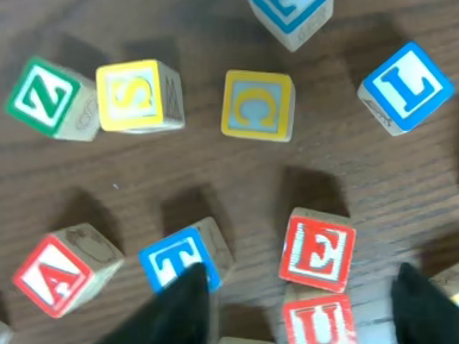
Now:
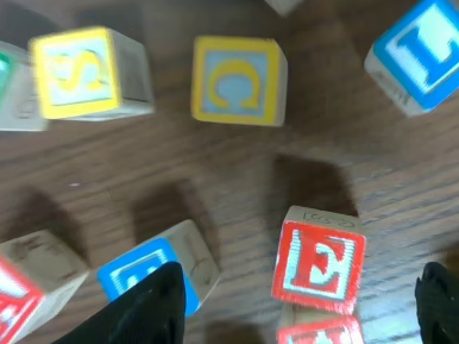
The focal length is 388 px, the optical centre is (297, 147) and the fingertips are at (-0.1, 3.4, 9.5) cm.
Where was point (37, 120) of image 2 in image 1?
[89, 132]
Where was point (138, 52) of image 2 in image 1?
[175, 79]
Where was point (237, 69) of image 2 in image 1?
[257, 95]
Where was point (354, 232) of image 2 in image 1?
[347, 226]
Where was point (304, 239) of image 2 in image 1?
[307, 231]
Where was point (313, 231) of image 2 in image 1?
[314, 224]
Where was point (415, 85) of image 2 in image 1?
[396, 111]
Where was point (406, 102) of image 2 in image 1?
[389, 125]
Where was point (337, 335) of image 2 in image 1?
[331, 310]
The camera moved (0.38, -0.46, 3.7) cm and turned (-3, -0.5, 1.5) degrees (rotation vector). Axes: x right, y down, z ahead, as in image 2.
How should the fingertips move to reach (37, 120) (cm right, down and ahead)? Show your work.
Match in image 1: (89, 132)
Lens distortion: small
Without the rotation = (89, 132) rotated by (3, 0.5, -1.5) degrees = (92, 117)
Disparity in x = 92 − 37 = 55 px
Pixels from centre = 92 − 297 = -205 px
Depth = (focal length × move right − pixels from centre × move ahead) ÷ disparity = (388 × 0.38 − (-205) × 3.7) ÷ 55 = (147.44 − (-758.5)) ÷ 55 = 905.94 ÷ 55 = 16.5 cm
Right of the camera ≈ -11.2 cm
Down from the camera ≈ -1.2 cm
Offset = (right, down, depth) − fingertips = (-11.2, -1.2, 16.5) − (-0.1, 3.4, 9.5) = (-11.1, -4.6, 7.0) cm
If I closed now, would that point be between the fingertips? no
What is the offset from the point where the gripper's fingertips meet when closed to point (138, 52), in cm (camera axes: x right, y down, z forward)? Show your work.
Match in image 1: (175, 79)
Lens distortion: small
Without the rotation = (175, 79) rotated by (3, 0.5, -1.5) degrees = (175, 61)
Disparity in x = 175 − 138 = 37 px
Pixels from centre = 175 − 297 = -122 px
Depth = (focal length × move right − pixels from centre × move ahead) ÷ disparity = (388 × 0.38 − (-122) × 3.7) ÷ 37 = (147.44 − (-451.4)) ÷ 37 = 598.84 ÷ 37 = 16.2 cm
Right of the camera = (x − centre x) × depth ÷ focal length = (138 − 297) × 16.2 ÷ 388 = -6.6 cm
Down from the camera = (y − centre y) × depth ÷ focal length = (52 − 147) × 16.2 ÷ 388 = -4.0 cm
Offset = (right, down, depth) − fingertips = (-6.6, -4.0, 16.2) − (-0.1, 3.4, 9.5) = (-6.5, -7.4, 6.7) cm
If I closed now, would that point be between the fingertips? no
